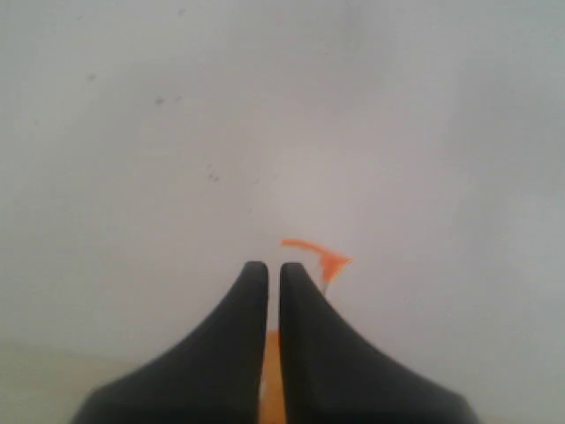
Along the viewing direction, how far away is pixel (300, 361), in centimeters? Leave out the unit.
7.2
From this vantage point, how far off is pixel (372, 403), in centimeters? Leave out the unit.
5.4
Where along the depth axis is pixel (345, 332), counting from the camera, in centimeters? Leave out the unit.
8.0
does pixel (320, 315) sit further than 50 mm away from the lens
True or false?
True
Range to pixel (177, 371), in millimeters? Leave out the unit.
63
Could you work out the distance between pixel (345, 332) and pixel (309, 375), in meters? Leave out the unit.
0.017
